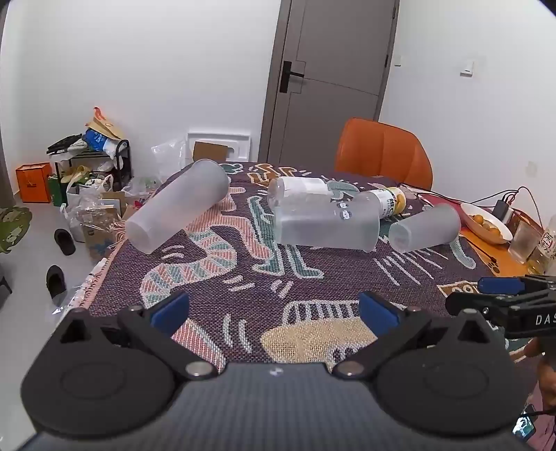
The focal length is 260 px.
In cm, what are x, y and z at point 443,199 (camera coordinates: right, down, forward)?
(57.5, -10.8, 74.4)

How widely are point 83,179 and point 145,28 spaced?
44.99 inches

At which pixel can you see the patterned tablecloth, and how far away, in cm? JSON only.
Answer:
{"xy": [243, 274], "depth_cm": 33.0}

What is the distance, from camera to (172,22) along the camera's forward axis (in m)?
1.218

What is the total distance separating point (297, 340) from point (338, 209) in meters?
0.199

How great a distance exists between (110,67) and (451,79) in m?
2.187

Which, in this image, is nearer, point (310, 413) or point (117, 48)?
point (310, 413)

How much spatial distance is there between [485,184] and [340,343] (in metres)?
1.134

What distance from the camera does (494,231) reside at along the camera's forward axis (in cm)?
53.7

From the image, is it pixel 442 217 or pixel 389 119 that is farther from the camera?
pixel 389 119

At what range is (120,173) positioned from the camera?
5.234 ft

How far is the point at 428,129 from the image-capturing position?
4.059 feet

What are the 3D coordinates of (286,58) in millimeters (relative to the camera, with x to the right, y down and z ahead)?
(80, -1178, 1475)

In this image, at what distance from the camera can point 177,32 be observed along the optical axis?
126.7 cm

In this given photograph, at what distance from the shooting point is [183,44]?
4.361 feet

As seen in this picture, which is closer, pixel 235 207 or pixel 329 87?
pixel 235 207

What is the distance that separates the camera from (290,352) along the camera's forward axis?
241mm

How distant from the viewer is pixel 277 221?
0.366 metres
